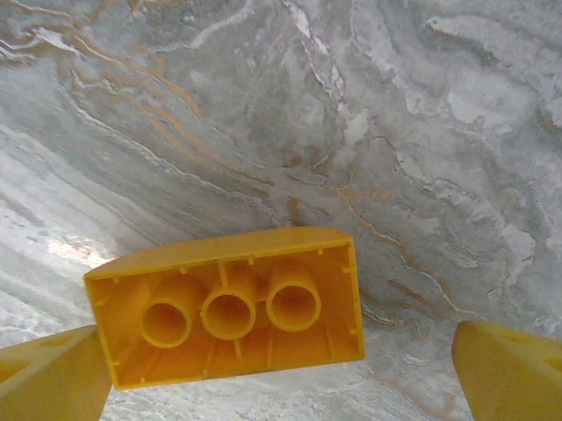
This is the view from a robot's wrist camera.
(1) How long would a straight line from the surface at (442,208) to the worktop at (395,132) be?
Solution: 3 centimeters
(2) Of the two, the surface at (254,309) and the surface at (447,401), which one is farther back?
Solution: The surface at (447,401)
(3) Depth to the worktop at (395,132), please.
Solution: 10 centimeters
(4) Estimate the distance from the camera to the upturned yellow lego at (232,308).
Solution: 9 centimeters
(5) I'd like the distance from the camera to the surface at (287,335).
Solution: 9 centimeters
(6) how far away is the surface at (447,401) from the upturned yellow lego at (232,308)
Solution: 8 centimeters
(7) Depth of the surface at (464,380) from the viewer?
Solution: 9 centimeters
(8) Tell me how far into the scene the surface at (335,314) sits, measured from the camera.
Solution: 9 centimeters
